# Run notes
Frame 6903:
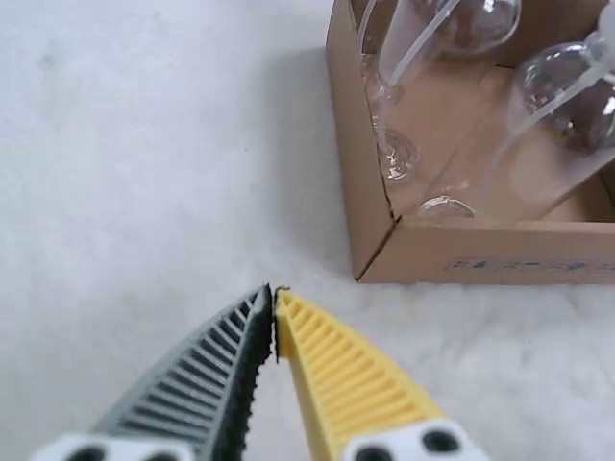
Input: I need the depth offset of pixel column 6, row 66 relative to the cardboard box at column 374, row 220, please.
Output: ~6 centimetres
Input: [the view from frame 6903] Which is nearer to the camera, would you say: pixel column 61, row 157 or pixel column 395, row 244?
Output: pixel column 395, row 244
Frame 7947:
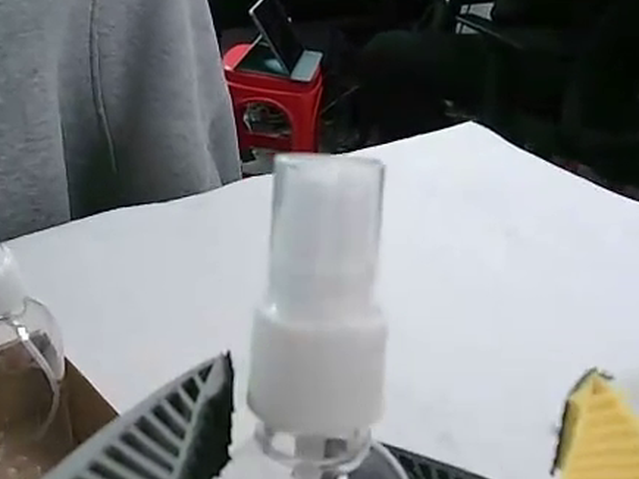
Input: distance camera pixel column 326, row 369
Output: ~11 centimetres
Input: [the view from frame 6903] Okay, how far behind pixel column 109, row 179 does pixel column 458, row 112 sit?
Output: ~6 centimetres
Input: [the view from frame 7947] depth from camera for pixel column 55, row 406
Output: ~28 centimetres
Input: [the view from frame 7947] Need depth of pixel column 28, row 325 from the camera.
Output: ~25 centimetres
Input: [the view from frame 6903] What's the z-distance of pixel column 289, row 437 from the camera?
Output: ~15 centimetres
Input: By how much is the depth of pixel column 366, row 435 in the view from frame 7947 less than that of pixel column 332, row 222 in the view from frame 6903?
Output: 9 centimetres
